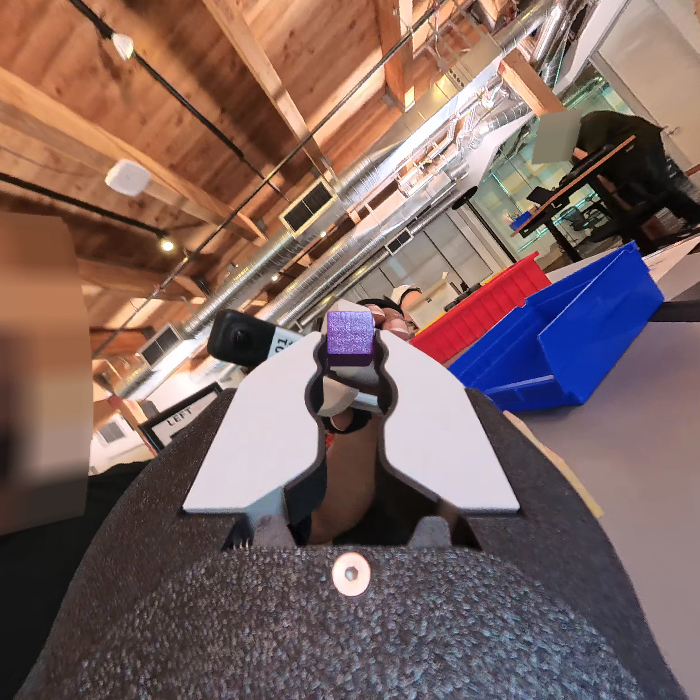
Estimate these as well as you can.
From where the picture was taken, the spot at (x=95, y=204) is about 2.77 m away.
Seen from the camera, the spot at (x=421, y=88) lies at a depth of 3.77 m.
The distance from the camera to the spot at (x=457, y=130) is 4.71 m.
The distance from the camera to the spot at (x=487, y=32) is 3.43 m.
